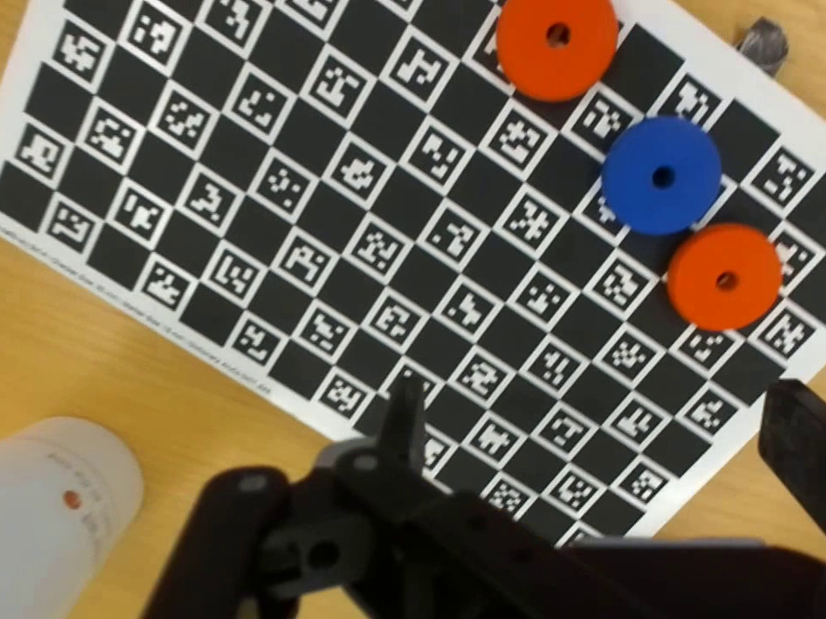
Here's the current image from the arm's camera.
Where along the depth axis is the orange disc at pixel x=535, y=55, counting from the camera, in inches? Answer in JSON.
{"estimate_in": 7.6}

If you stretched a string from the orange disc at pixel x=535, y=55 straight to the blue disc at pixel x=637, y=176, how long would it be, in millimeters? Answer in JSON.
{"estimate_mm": 50}

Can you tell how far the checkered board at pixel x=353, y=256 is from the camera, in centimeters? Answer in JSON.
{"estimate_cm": 23.2}

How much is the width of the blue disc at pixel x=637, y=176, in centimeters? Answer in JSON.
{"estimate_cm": 3.9}

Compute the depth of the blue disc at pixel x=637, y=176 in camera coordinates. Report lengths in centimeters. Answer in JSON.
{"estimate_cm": 20.4}

